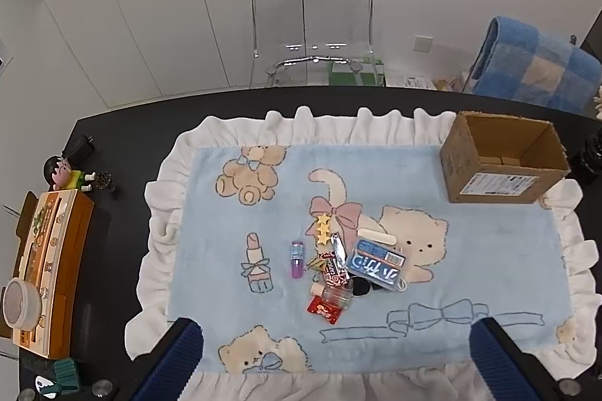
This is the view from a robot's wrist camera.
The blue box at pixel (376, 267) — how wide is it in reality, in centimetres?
About 4.9 cm
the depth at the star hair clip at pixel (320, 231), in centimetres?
About 46.6 cm
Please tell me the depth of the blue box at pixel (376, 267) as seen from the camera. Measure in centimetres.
About 41.3 cm
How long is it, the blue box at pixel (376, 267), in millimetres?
About 70 mm
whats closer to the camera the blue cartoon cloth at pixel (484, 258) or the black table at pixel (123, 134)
The blue cartoon cloth
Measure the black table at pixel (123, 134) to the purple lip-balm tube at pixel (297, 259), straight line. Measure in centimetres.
About 49.0 cm
